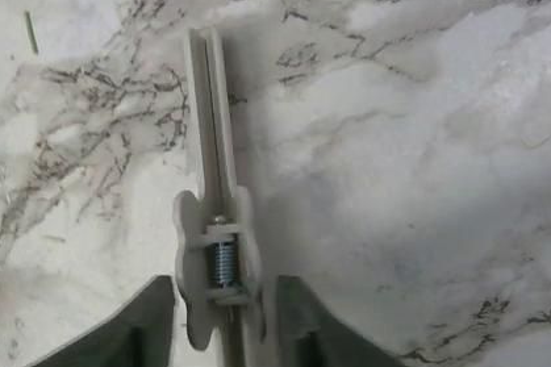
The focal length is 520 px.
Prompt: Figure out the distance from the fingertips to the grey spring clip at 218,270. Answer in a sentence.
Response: The distance separating the grey spring clip at 218,270 from the fingertips is 0.007 metres.

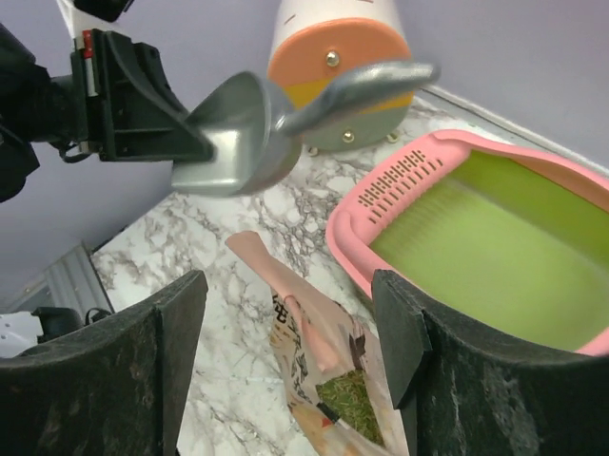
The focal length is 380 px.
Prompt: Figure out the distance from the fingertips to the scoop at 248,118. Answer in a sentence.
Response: The distance separating the scoop at 248,118 from the fingertips is 0.161 metres.

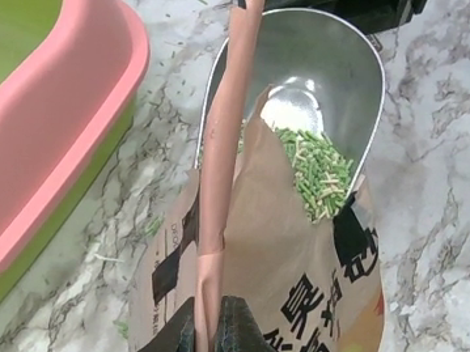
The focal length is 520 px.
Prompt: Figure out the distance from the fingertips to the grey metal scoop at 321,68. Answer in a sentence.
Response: The distance separating the grey metal scoop at 321,68 from the fingertips is 0.154 metres.

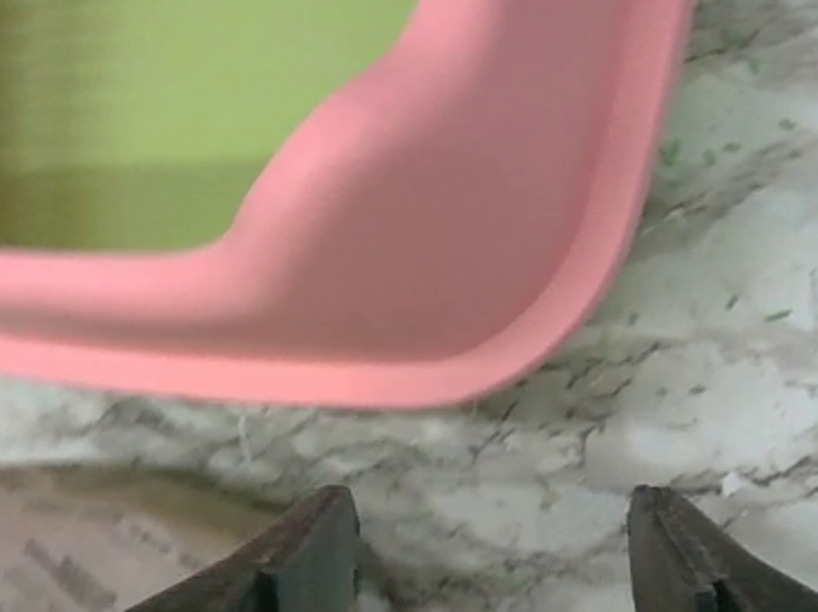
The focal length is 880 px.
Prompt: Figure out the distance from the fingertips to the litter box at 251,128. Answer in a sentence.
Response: The distance separating the litter box at 251,128 from the fingertips is 0.258 metres.

